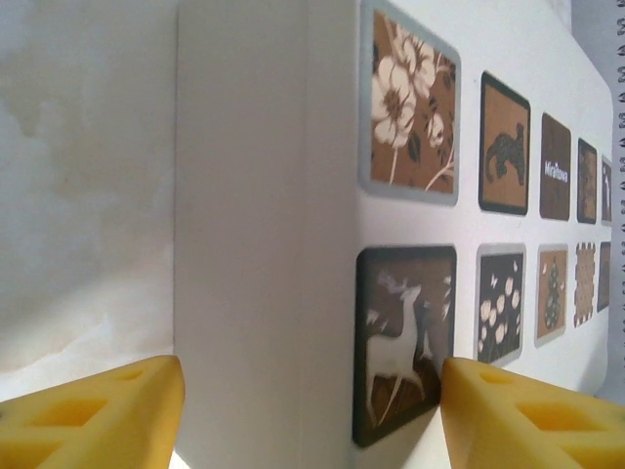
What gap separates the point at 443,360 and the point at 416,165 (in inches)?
1.87

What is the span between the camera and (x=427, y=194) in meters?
0.086

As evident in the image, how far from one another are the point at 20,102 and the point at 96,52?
1.07 inches

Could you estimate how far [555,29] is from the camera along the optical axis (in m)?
0.146

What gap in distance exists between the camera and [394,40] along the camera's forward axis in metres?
0.077

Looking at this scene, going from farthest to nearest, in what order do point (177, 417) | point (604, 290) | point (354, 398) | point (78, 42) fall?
point (604, 290) > point (78, 42) > point (177, 417) > point (354, 398)

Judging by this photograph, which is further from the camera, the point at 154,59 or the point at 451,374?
the point at 154,59

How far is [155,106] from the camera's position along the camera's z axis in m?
0.129

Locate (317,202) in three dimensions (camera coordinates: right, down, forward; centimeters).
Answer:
(0.2, -0.7, 7.7)

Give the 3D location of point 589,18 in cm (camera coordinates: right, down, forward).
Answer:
(38.4, -29.8, 51.6)

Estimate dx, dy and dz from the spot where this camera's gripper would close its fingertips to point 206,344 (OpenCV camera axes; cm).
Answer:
(-3.0, -0.3, 2.0)

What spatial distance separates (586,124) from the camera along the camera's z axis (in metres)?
0.181

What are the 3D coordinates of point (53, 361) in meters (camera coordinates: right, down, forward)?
(-0.073, 0.036, 0.110)

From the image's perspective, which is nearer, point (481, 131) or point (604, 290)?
point (481, 131)

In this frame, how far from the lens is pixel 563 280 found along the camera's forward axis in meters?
0.162

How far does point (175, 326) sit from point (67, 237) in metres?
0.044

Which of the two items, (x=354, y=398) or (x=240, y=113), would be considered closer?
(x=354, y=398)

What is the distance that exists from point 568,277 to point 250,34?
16.3 centimetres

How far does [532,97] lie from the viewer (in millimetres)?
131

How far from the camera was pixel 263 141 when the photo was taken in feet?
0.299

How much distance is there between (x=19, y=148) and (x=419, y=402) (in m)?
0.122

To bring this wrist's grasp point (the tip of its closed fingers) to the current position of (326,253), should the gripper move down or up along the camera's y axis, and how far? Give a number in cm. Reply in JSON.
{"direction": "up", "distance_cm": 3.1}

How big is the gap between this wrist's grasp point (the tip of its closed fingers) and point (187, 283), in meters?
0.052

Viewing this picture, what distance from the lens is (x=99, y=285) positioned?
0.387ft

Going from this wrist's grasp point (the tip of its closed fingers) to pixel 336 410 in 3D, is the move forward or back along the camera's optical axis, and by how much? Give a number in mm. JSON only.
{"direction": "back", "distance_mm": 20}

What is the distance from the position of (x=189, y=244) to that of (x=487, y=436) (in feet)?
0.308

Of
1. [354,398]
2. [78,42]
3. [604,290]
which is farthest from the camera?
[604,290]
